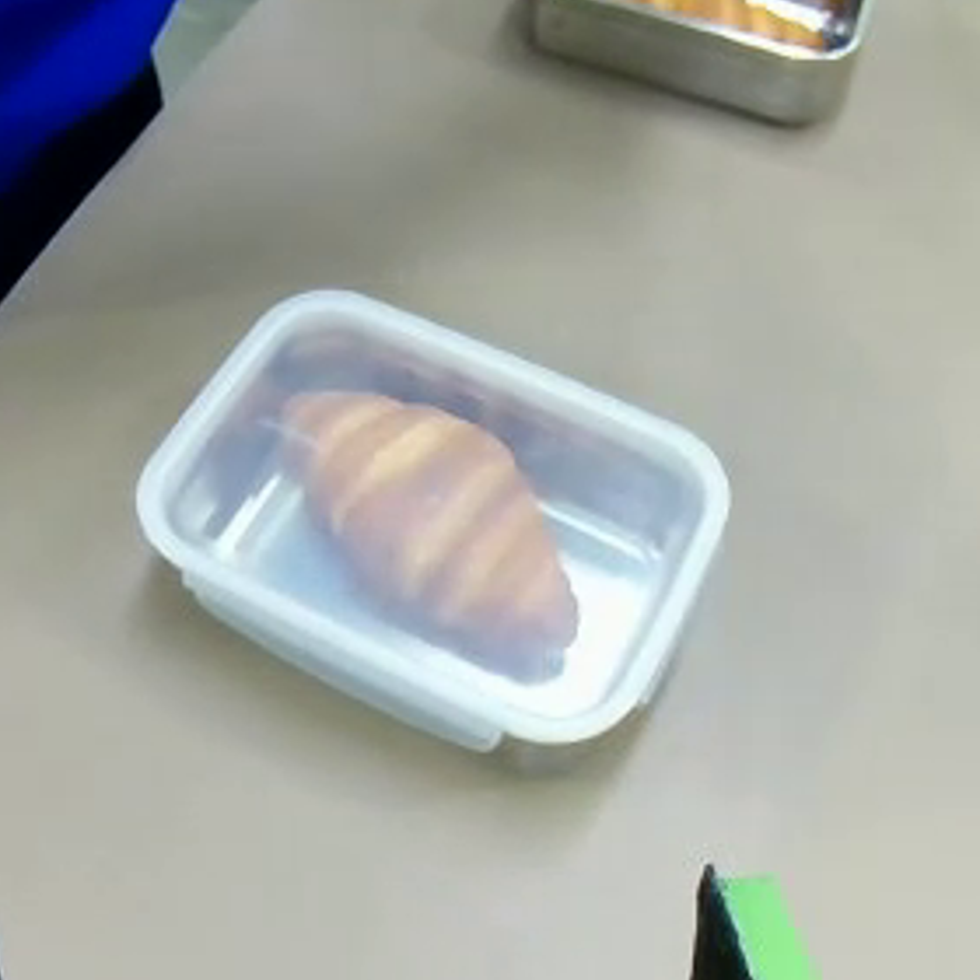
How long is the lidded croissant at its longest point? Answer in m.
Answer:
0.135
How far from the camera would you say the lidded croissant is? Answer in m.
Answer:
0.459
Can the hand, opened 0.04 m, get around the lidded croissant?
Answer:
nope
